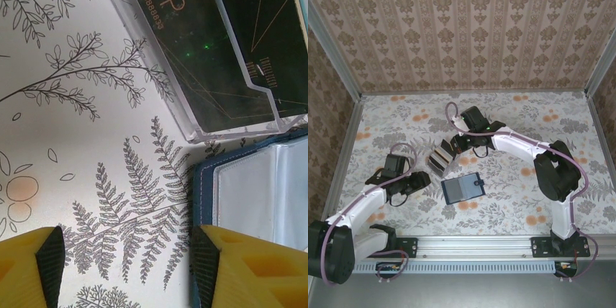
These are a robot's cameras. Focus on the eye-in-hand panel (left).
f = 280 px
(1) I need to point straight at the dark credit card @ (196, 49). How much left/right, how much up/down (centimetres)?
Solution: 3.0 cm to the right, 5.3 cm up.
